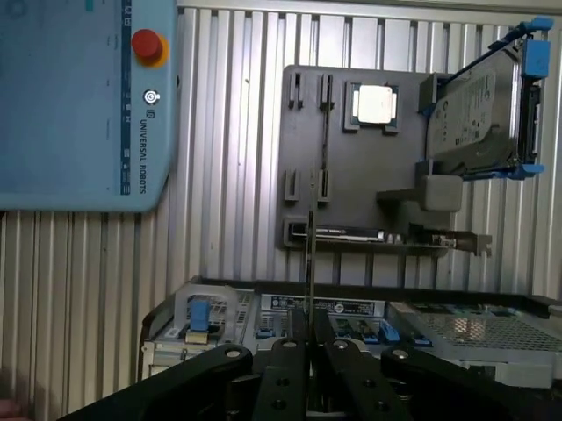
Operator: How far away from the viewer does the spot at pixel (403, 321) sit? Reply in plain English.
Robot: The spot at pixel (403, 321) sits 33.9 cm from the camera.
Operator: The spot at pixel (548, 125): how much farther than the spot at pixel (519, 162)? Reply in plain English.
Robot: Relative to the spot at pixel (519, 162), the spot at pixel (548, 125) is further back by 15.5 cm.
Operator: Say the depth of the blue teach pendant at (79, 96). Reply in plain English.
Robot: In camera coordinates, the blue teach pendant at (79, 96) has a depth of 37.3 cm.
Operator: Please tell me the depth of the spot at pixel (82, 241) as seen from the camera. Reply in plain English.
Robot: The spot at pixel (82, 241) appears at a camera distance of 40.6 cm.
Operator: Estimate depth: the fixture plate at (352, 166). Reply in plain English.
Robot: Relative to the camera, the fixture plate at (352, 166) sits at a depth of 40.4 cm.
